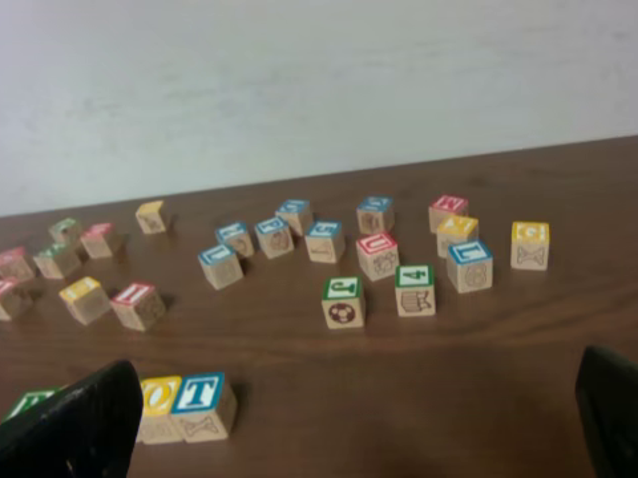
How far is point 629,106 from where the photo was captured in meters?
0.531

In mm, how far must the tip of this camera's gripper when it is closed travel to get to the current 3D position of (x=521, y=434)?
204

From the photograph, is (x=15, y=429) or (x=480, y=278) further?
(x=480, y=278)

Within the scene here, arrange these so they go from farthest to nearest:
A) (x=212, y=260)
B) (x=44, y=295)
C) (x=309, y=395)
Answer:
(x=44, y=295) > (x=212, y=260) > (x=309, y=395)

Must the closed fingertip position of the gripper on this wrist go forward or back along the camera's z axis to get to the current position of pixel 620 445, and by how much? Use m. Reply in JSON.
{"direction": "back", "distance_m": 0.017}

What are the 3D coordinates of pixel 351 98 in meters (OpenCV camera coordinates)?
(0.044, -0.184, 0.564)

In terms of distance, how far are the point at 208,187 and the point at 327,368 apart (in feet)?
1.368

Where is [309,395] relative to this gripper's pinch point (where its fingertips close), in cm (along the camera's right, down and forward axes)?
(-1.3, 7.5, 20.8)

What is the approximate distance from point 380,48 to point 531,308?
0.365 meters

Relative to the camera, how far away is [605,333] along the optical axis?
29.1 cm

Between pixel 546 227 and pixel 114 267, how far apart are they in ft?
1.511

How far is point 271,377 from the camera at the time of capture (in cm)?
32.3

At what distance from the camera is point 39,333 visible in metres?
0.430

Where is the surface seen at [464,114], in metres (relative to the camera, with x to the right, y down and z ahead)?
(0.194, -0.165, 0.559)

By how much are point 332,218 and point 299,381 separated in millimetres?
237

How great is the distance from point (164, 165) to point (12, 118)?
0.710 ft

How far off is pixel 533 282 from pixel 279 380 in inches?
8.73

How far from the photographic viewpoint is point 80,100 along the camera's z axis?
60.8cm

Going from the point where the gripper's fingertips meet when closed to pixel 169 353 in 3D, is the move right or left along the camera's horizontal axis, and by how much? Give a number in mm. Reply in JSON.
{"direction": "left", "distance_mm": 130}

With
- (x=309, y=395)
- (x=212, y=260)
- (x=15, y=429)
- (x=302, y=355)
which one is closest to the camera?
(x=15, y=429)

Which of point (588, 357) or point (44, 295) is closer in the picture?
point (588, 357)

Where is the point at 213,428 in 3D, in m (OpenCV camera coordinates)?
(-0.067, 0.121, 0.279)

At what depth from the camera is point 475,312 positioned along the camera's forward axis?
33.5 cm

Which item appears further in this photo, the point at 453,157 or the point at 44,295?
the point at 453,157

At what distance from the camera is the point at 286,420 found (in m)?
0.289

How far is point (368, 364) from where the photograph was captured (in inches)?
12.38

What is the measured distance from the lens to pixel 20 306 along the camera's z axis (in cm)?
46.5
